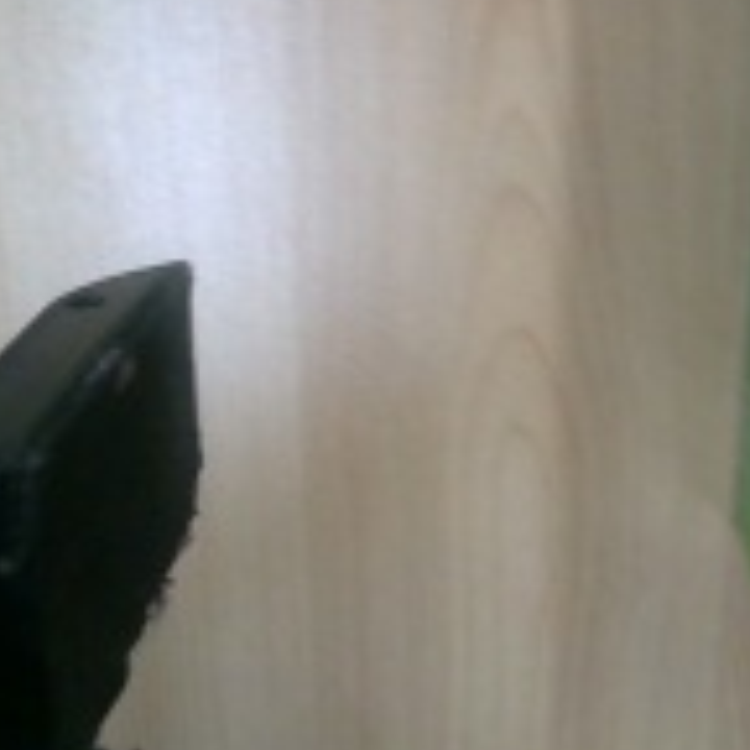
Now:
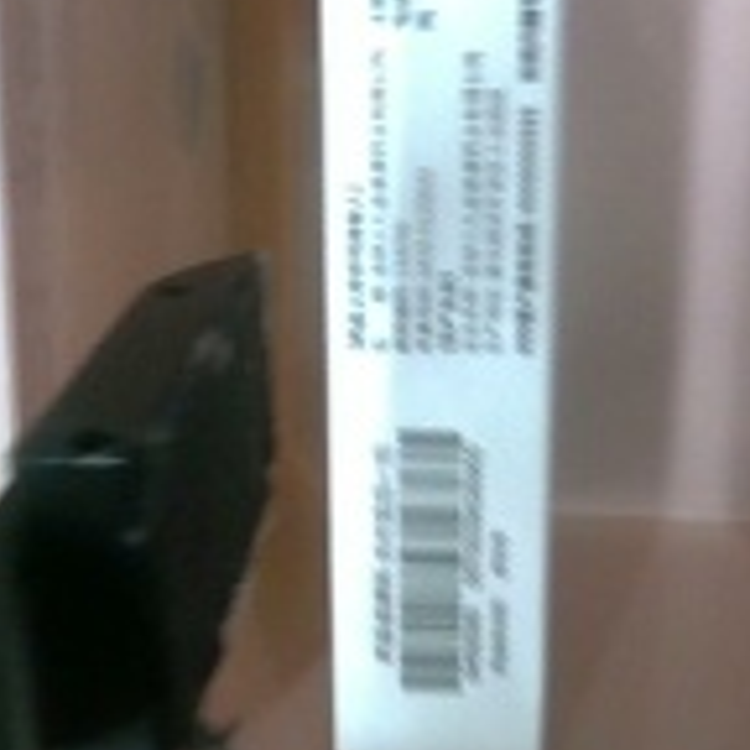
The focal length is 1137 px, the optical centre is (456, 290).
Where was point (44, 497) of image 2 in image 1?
on the gripper
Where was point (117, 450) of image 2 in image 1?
on the gripper
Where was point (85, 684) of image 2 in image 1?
on the gripper
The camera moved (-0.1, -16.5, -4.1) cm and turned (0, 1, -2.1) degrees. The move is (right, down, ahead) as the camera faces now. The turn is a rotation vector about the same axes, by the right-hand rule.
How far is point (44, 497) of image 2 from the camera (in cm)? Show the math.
Same point in image 1: it moves with the camera, so can't triangulate
Depth by eye: about 7.2 cm
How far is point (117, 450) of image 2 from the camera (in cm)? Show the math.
Same point in image 1: it moves with the camera, so can't triangulate
Depth by eye: about 7.2 cm
